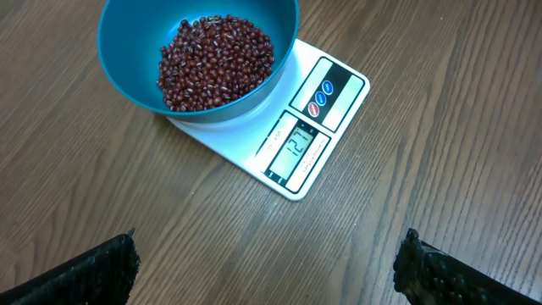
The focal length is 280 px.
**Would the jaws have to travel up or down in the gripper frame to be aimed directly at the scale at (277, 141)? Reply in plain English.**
In the gripper frame, the vertical direction toward the scale at (277, 141) is down.

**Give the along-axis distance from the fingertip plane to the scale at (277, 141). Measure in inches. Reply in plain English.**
The forward distance from the fingertips along the gripper's axis to the scale at (277, 141) is 7.2 in.

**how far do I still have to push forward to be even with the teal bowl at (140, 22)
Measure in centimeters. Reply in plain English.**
Looking down the gripper's axis, the fingertips are behind the teal bowl at (140, 22) by 22.0 cm.

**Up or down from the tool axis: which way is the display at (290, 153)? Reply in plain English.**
To aim directly at the display at (290, 153), the end effector must shift, in its own frame, down.

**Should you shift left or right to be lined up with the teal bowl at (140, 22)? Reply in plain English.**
Relative to my fingers, the teal bowl at (140, 22) is on my left.

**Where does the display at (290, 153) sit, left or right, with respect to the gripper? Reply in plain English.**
To bring the tool in line with the display at (290, 153), nudge it right.

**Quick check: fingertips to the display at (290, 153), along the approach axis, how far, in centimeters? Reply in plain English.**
Measured along the approach axis, the fingertips are short of the display at (290, 153) by 17.5 cm.

